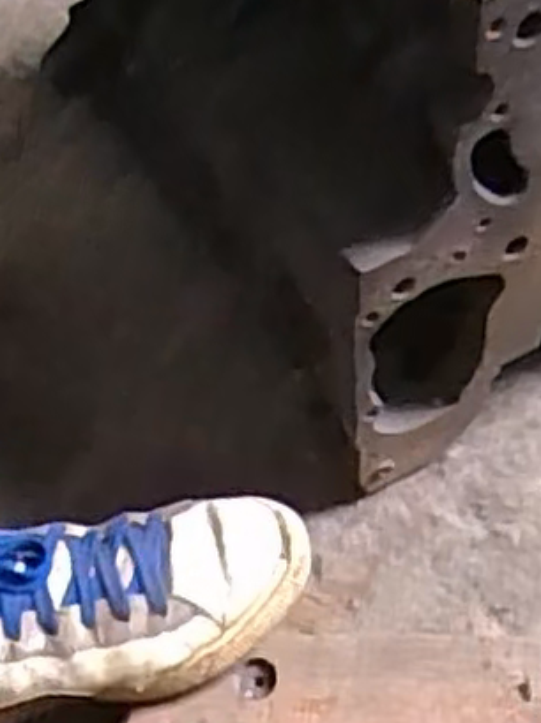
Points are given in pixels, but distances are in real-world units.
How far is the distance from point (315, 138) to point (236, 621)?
259mm

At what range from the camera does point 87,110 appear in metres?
0.872

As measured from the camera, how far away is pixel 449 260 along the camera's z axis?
0.542m

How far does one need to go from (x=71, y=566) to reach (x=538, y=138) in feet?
0.983

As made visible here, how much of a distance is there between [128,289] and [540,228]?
13.46 inches

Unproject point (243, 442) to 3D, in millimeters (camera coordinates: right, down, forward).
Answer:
(-17, 49, 711)

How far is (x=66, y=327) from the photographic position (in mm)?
794

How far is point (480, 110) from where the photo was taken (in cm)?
47.5

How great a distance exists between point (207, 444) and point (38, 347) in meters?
0.150

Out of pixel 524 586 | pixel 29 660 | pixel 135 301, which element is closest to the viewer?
pixel 29 660

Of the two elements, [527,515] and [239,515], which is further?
[527,515]

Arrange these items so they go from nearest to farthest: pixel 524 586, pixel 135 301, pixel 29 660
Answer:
pixel 29 660
pixel 524 586
pixel 135 301

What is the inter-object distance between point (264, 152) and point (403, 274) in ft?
0.514

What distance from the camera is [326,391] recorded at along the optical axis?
655mm

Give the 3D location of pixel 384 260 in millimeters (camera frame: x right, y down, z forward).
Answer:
(51, -45, 519)

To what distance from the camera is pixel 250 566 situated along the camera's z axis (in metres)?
0.572

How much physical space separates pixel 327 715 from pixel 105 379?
282 mm

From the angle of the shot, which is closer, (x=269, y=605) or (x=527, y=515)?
(x=269, y=605)

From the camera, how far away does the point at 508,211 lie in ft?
1.762

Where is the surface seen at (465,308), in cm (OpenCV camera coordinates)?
(9.8, -2.7, 57.9)

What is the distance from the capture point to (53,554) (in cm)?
57.3

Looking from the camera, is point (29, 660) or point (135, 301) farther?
point (135, 301)

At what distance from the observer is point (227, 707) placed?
58.2 centimetres
